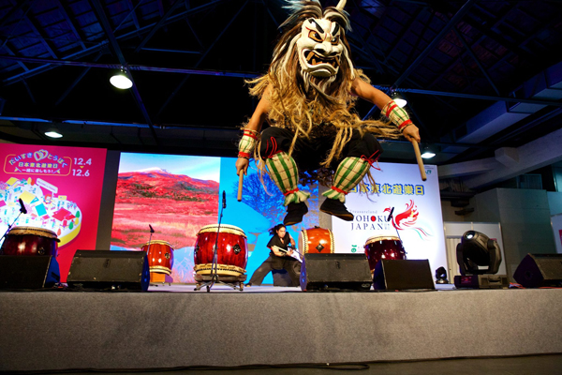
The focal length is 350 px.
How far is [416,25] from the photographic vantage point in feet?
20.7

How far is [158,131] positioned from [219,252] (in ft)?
20.7

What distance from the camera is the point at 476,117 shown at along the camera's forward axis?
8.17 m

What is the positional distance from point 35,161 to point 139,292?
7121 mm

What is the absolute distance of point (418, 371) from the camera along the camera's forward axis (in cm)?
142

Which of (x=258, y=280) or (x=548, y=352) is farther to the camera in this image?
(x=258, y=280)

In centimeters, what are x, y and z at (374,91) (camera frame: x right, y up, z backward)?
(56, 58, -211)

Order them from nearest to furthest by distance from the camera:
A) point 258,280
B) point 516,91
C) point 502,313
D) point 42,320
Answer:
point 42,320 → point 502,313 → point 258,280 → point 516,91

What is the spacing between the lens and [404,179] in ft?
26.1

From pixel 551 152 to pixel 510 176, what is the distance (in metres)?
1.33

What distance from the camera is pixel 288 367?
57.0 inches

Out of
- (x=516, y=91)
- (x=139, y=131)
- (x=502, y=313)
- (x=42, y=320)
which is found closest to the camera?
(x=42, y=320)

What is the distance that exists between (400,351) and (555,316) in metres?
0.89

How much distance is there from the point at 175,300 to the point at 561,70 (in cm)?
738

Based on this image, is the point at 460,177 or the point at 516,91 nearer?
the point at 516,91

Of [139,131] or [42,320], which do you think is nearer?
[42,320]

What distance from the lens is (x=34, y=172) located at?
6953 millimetres

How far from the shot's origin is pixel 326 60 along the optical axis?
1845mm

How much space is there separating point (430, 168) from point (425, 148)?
658 millimetres

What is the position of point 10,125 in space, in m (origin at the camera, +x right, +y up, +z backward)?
(-6.36, 1.47, -8.25)

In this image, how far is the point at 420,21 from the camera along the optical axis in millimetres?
6168

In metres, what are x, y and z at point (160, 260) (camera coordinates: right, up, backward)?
(-1.70, -1.03, -4.96)

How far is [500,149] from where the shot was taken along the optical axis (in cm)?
891
